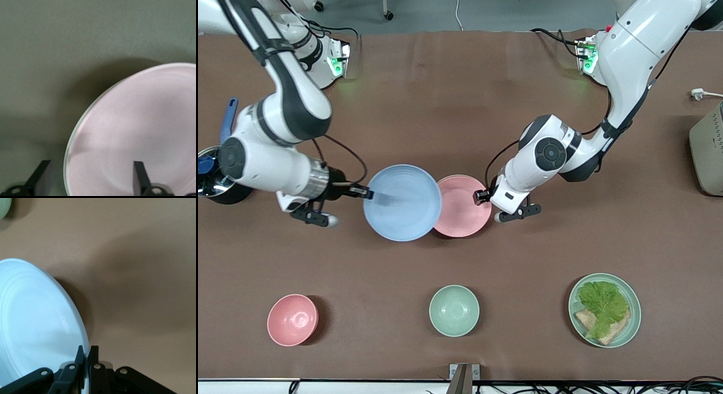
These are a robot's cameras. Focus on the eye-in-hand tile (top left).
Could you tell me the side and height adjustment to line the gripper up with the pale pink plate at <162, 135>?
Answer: right by 0.072 m; up by 0.020 m
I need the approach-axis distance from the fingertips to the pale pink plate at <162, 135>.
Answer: 0.060 m
